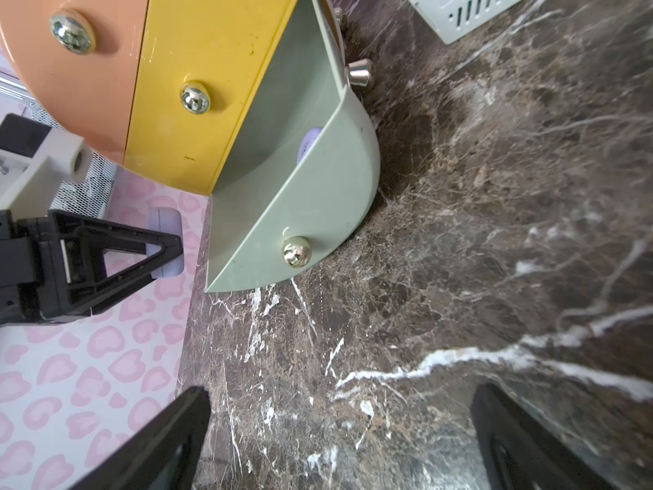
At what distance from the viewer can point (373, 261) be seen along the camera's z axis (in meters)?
0.219

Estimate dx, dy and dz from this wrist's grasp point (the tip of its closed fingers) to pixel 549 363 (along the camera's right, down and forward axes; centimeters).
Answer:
(9.5, -0.2, 2.3)

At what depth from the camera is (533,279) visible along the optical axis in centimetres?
12.8

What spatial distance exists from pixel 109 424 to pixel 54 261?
71.4 cm

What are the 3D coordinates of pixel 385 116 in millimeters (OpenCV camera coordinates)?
(53, -107, 242)

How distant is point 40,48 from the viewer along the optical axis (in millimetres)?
193

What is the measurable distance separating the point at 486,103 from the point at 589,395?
0.150 m

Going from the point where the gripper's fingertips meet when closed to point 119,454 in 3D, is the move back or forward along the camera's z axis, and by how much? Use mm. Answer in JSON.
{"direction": "back", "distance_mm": 26}

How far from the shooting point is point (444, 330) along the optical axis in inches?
6.30

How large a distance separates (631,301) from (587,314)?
0.014 m

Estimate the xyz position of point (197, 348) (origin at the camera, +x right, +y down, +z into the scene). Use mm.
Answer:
(-285, 213, 619)

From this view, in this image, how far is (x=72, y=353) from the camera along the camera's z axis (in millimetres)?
661

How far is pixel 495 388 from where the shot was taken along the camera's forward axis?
8.7 centimetres

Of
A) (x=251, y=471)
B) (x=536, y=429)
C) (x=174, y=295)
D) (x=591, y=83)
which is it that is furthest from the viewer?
(x=174, y=295)

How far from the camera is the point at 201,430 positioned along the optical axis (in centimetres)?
9.2

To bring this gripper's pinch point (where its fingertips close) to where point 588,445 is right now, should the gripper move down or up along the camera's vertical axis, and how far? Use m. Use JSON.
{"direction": "down", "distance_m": 0.022}

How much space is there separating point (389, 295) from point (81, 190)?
2.515ft

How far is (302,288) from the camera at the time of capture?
0.301 m

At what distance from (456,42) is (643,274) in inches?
6.90

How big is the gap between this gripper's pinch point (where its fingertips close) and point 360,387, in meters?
0.123

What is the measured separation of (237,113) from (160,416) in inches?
8.70

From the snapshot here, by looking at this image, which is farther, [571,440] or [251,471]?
[251,471]

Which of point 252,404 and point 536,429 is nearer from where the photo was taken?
point 536,429

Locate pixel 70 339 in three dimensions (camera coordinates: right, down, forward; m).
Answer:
(-0.597, 0.207, 0.664)

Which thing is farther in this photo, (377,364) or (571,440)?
(377,364)

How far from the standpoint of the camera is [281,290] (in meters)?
0.339

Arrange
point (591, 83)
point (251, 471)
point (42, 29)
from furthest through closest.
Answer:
point (251, 471) → point (42, 29) → point (591, 83)
